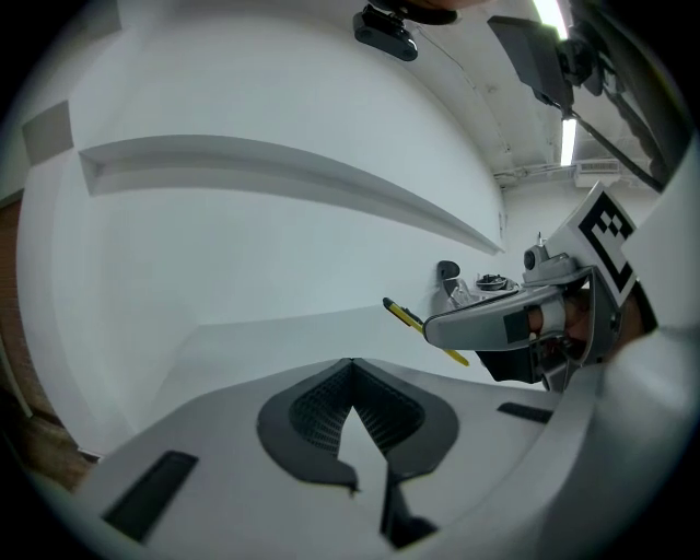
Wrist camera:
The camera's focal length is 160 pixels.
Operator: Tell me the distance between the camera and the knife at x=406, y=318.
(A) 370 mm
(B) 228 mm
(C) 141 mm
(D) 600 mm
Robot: (C)
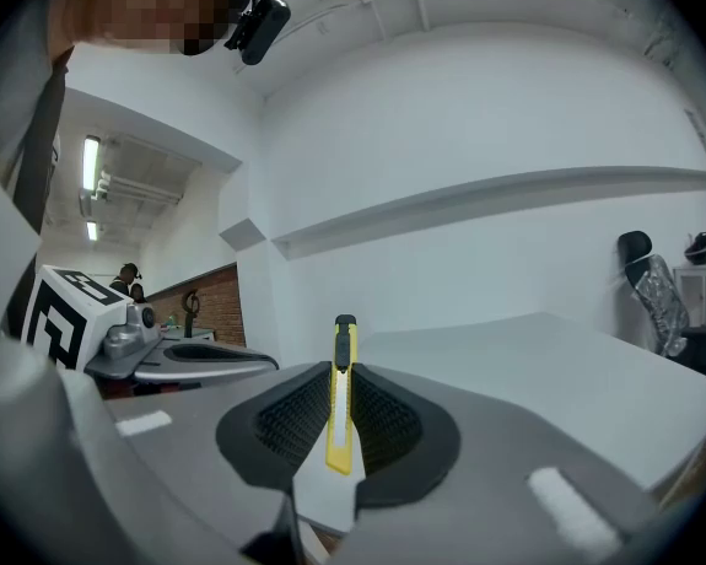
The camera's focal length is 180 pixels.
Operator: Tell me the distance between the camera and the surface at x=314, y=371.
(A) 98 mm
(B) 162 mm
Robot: (A)
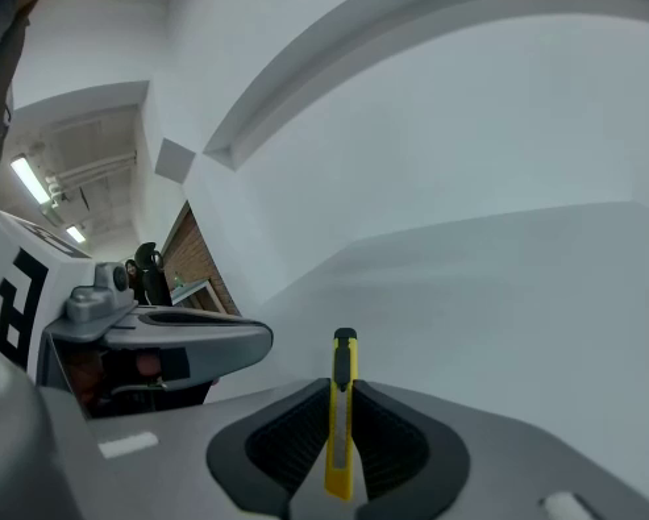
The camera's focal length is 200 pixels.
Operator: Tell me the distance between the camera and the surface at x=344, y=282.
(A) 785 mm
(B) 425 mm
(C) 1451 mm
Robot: (B)
